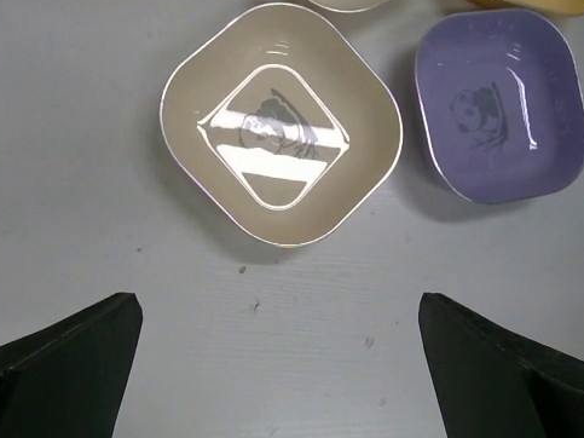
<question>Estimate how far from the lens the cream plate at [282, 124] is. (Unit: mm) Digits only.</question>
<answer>345</answer>
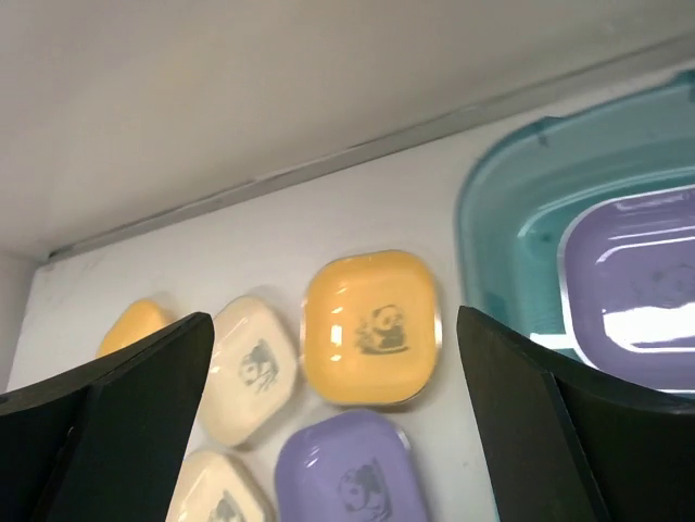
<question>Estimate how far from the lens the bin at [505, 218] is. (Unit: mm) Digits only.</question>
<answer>385</answer>
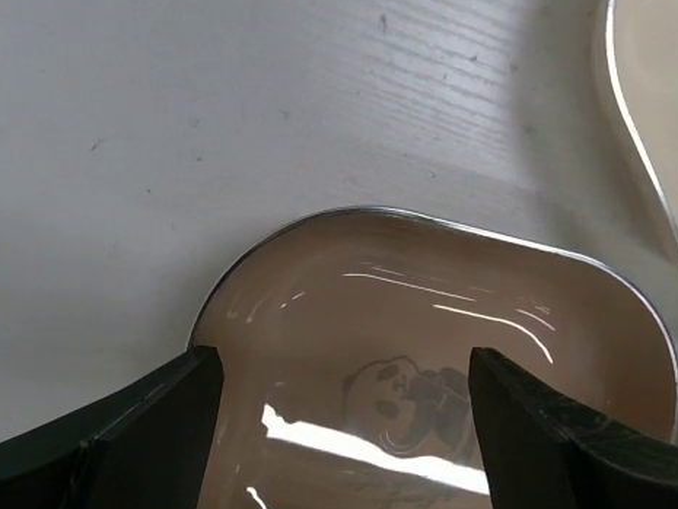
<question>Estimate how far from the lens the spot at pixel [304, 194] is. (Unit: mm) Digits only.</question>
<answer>177</answer>
